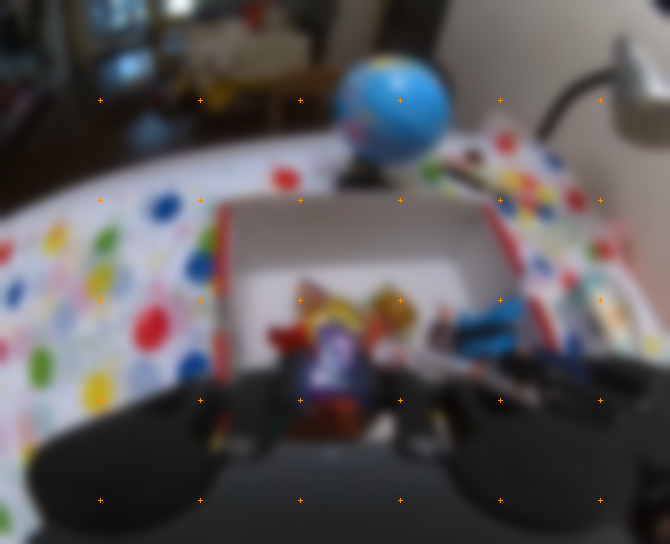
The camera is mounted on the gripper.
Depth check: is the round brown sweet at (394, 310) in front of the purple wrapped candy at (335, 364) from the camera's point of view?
No.
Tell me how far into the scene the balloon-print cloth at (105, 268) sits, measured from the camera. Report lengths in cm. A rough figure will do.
31 centimetres.
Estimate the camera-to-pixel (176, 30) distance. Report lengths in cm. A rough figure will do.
275 centimetres.
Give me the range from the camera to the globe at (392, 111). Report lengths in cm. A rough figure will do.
27 centimetres.
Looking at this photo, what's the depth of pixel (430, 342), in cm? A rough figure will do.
31 centimetres.
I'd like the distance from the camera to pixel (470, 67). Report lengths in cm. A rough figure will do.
73 centimetres.
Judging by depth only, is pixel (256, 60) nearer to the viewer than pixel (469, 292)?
No.
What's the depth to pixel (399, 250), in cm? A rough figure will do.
35 centimetres.
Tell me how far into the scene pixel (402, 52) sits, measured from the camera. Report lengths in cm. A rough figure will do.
246 centimetres.
